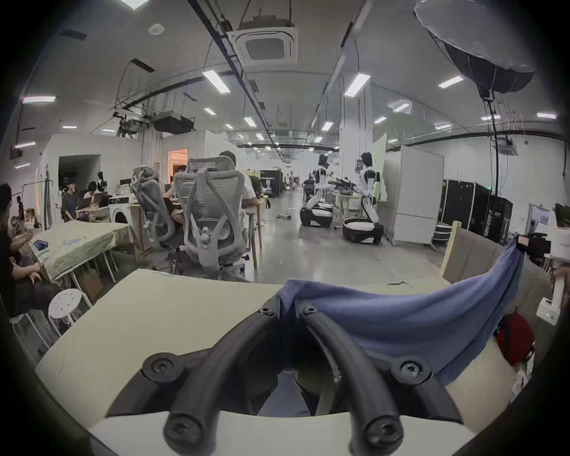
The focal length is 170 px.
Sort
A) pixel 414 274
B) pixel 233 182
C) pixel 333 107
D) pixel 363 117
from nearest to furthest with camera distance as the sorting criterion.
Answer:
1. pixel 233 182
2. pixel 414 274
3. pixel 363 117
4. pixel 333 107

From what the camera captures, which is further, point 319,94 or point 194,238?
point 319,94

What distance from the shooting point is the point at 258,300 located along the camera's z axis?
0.679m

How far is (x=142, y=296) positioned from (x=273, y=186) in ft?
21.871

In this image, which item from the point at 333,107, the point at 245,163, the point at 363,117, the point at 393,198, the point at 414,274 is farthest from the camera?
the point at 245,163

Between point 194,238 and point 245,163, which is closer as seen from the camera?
point 194,238

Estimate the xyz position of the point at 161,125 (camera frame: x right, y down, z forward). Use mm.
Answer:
(-4489, -3750, 4280)

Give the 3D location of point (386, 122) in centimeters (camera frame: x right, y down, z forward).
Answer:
(398.4, -418.3, 505.6)

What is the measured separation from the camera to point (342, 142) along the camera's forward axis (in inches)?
199.16

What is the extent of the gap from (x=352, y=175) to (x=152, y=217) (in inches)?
215.14

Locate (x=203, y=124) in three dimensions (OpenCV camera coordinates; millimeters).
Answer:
(-3474, -4419, 5741)

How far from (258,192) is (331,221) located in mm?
2128

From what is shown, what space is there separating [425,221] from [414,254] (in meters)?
0.737

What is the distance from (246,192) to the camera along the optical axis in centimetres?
136.6

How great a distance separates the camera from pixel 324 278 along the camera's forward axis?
175.7 centimetres

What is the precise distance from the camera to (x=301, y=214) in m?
3.537

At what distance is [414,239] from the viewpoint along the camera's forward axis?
258.6 cm

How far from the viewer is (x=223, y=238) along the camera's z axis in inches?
45.07

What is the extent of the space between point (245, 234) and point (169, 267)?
108.4 cm

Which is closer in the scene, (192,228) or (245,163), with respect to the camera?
(192,228)

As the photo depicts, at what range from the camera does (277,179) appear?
6.822 metres

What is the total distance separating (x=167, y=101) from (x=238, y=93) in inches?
115.41

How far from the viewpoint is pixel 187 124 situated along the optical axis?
4.914 meters
